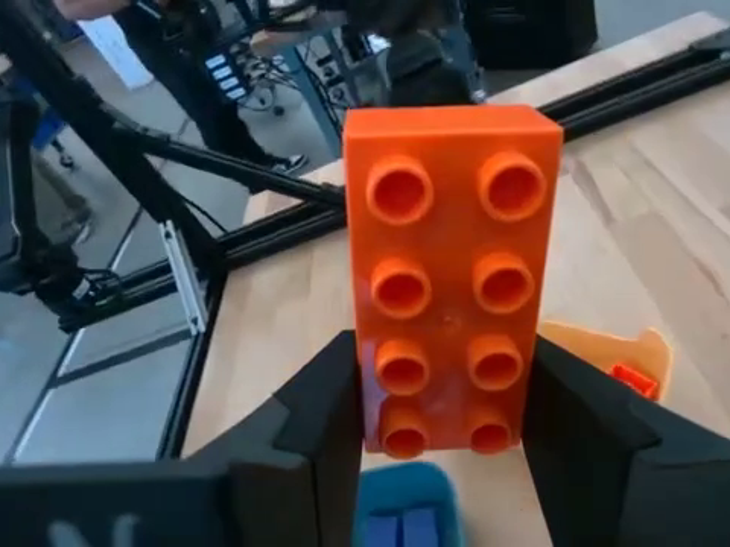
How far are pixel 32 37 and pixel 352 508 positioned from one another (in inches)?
23.87

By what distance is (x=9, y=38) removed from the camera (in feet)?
1.65

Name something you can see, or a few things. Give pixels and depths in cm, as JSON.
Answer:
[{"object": "red-orange block", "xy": [447, 274], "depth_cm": 8.0}]

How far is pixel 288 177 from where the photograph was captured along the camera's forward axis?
625 mm

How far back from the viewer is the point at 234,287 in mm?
675

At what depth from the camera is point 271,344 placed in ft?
1.84

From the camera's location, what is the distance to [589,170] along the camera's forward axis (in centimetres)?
53.3

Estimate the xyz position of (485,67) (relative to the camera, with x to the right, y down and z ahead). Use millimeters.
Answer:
(626, -1063, 2473)

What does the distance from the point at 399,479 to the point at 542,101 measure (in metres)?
0.55

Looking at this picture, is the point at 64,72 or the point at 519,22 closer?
the point at 64,72

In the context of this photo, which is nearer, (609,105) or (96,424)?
(609,105)

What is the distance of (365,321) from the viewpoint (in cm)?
8.5

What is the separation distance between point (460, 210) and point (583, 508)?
0.05 m

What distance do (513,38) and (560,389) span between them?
2581 mm

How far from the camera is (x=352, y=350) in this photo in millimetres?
93

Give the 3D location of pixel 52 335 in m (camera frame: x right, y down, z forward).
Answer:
(-1.653, 0.327, 2.694)

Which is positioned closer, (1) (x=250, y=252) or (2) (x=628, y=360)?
(2) (x=628, y=360)

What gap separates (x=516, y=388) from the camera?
0.291ft
